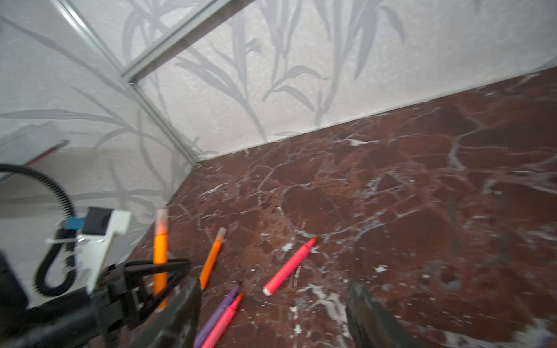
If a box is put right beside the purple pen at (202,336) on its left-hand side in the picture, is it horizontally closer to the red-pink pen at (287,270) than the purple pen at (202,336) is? no
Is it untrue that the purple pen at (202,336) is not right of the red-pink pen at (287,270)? no
